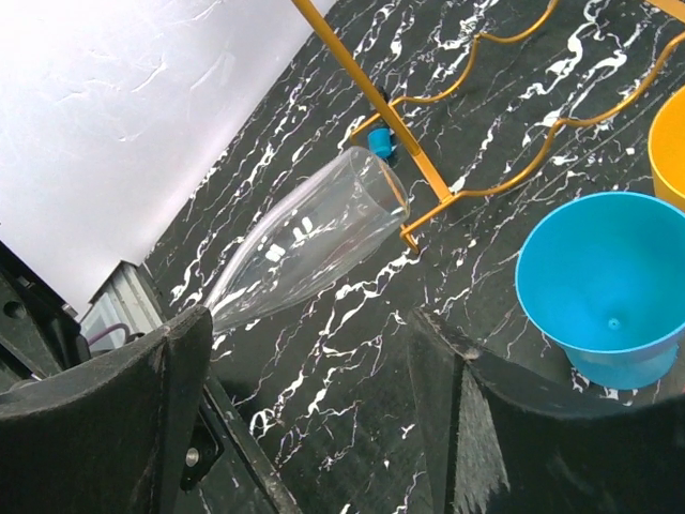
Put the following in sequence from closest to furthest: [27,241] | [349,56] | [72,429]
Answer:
[72,429]
[349,56]
[27,241]

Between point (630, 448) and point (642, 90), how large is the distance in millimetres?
450

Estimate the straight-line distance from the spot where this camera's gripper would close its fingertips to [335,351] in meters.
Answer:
0.35

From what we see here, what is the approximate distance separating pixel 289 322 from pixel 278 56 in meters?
0.44

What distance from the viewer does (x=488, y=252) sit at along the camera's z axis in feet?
1.44

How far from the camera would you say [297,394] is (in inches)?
19.36

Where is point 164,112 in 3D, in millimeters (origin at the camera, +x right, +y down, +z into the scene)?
(-262, -211, 674)

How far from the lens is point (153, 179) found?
0.72m

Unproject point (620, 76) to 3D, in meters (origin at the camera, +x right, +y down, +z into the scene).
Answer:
(0.258, -0.167, 0.434)

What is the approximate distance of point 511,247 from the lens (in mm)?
429

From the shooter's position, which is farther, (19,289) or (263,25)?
(263,25)

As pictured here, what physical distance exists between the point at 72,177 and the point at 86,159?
33mm

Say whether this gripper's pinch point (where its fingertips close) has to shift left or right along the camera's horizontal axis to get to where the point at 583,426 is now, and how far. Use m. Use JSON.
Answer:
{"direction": "right", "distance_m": 0.037}

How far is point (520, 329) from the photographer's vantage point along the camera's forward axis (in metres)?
0.40

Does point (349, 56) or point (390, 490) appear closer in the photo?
point (349, 56)

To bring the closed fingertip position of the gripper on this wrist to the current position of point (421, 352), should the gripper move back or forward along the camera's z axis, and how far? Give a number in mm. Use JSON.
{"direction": "back", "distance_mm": 18}

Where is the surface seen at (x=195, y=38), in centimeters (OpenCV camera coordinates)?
(-20.7, -30.8, 64.7)

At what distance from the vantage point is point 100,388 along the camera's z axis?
0.08 metres

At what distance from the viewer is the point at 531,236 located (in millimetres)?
250

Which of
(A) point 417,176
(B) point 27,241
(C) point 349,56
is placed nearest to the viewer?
(C) point 349,56

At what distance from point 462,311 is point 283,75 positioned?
48.3 cm

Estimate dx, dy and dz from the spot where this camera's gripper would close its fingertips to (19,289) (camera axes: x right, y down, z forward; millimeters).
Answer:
(-161, -2, 92)

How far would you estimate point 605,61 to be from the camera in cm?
44.8

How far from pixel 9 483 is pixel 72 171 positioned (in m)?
0.69

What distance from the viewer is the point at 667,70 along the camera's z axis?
41.4 centimetres

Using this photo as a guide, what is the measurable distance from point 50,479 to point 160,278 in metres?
0.68

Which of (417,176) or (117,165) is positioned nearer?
(417,176)
